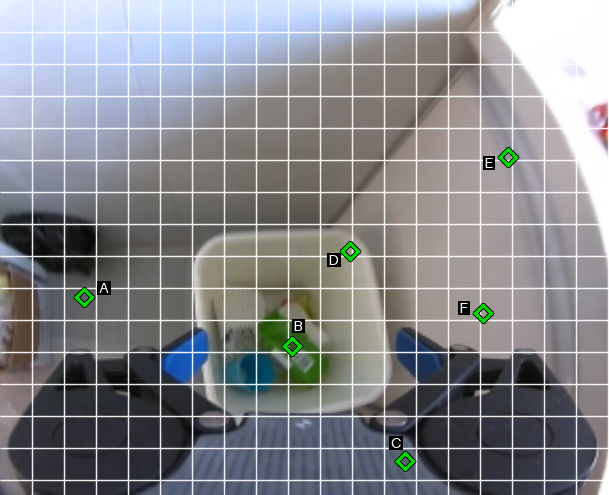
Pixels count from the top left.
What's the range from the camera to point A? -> 67.7 centimeters.
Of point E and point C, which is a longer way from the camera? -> Looks like point E.
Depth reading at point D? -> Approximately 40.8 centimeters.
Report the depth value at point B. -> 46.0 centimeters or so.
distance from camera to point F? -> The depth is 26.0 centimeters.
